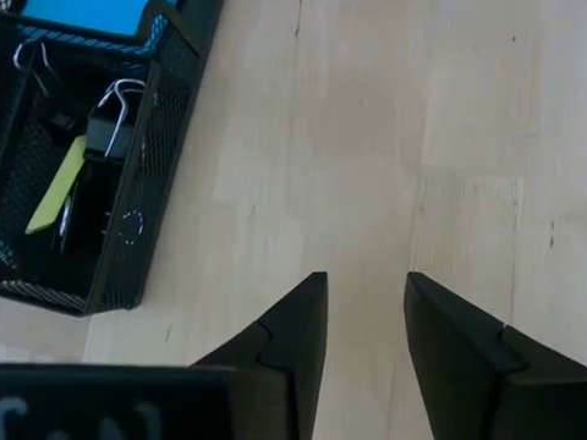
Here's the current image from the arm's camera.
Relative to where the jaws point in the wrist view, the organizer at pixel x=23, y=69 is 61mm up.
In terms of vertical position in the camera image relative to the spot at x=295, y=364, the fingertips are further up.
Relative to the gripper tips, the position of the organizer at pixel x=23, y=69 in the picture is higher.
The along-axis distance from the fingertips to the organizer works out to 81mm.
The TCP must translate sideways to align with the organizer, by 137mm to the left.
